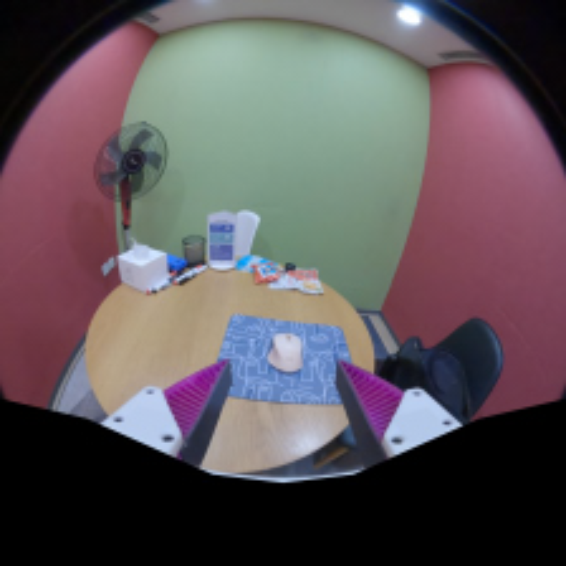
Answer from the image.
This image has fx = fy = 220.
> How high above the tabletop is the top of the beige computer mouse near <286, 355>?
4.1cm
